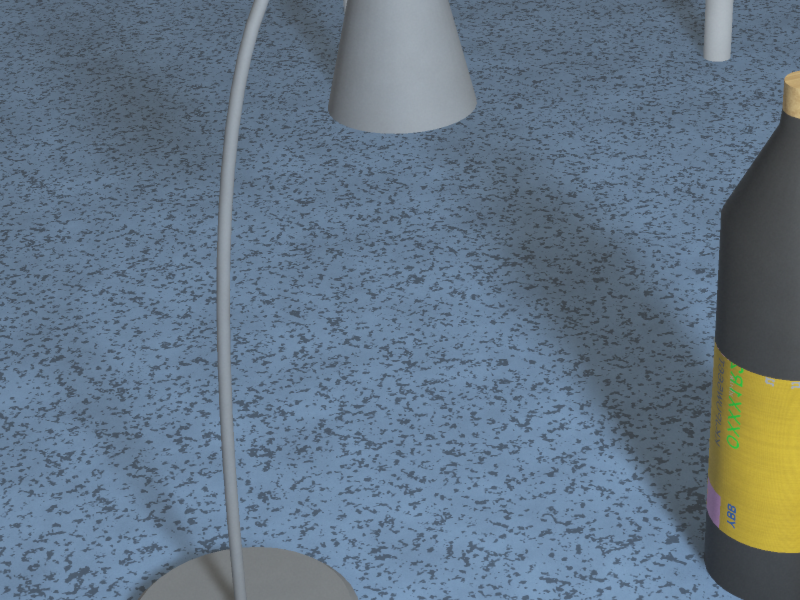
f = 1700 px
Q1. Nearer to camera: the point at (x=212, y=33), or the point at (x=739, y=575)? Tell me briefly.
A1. Looks like the point at (x=739, y=575).

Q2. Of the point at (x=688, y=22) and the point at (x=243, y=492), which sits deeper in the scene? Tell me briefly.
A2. The point at (x=688, y=22), it's more distant.

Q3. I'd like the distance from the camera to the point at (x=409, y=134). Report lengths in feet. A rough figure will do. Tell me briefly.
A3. Depth: 5 ft.

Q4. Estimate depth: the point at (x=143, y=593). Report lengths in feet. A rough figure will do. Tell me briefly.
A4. Close to 3 ft.

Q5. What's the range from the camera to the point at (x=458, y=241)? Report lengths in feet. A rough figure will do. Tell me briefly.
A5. The camera is 5 ft from the point at (x=458, y=241).

